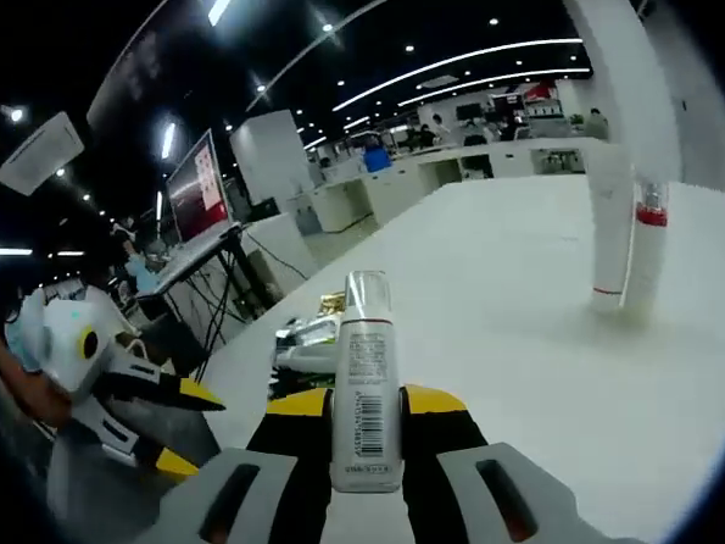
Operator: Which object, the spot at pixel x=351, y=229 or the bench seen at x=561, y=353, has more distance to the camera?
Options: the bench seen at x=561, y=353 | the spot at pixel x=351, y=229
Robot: the spot at pixel x=351, y=229
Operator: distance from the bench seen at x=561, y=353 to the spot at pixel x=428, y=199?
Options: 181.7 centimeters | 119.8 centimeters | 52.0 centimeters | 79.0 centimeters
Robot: 79.0 centimeters
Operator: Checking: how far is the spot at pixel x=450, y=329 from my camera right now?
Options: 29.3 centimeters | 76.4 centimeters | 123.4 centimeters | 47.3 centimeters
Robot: 29.3 centimeters
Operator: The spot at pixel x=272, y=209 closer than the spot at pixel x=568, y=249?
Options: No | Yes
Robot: No
